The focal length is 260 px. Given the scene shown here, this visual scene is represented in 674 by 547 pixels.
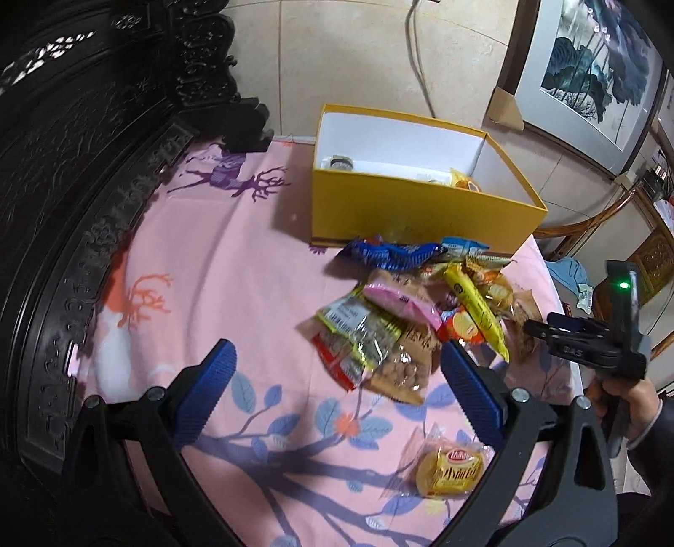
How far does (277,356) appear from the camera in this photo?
0.260 m

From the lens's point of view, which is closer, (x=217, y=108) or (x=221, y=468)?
(x=221, y=468)

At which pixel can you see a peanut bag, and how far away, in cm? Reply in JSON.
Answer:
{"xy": [405, 370], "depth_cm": 23.8}

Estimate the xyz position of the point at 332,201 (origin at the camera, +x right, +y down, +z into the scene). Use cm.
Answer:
(-0.5, -7.5, 28.4)

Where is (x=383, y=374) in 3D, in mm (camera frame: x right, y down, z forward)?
(46, 105, 238)

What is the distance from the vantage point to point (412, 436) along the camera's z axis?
21.8cm

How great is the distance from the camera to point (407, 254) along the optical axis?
0.266 metres

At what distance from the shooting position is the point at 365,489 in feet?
0.597

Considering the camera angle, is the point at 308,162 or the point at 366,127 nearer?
the point at 366,127

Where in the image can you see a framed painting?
[590,75]

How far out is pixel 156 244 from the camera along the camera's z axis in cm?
32.2

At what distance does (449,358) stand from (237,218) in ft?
1.150

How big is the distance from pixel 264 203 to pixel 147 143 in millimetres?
252

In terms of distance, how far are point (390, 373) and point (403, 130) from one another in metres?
0.405

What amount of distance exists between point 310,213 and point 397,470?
1.177 ft

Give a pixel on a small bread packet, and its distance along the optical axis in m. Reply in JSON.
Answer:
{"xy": [449, 467], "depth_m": 0.168}

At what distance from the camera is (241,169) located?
17.67 inches

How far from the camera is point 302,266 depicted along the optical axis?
0.330 metres

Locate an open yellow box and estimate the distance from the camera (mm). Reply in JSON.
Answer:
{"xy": [421, 210], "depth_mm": 287}

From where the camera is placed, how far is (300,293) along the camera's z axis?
30.8cm

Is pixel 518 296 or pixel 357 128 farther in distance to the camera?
pixel 357 128
